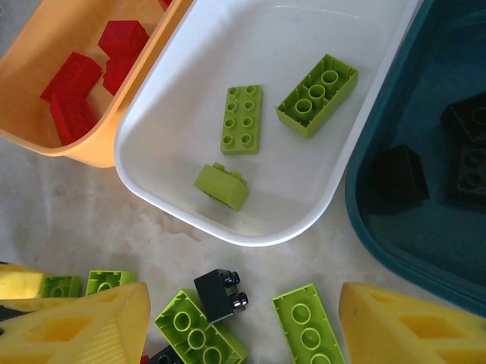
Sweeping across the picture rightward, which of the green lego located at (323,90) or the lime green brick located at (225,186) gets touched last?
the green lego
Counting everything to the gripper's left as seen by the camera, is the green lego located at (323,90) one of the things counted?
no
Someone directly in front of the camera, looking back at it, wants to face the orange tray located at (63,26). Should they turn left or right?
right
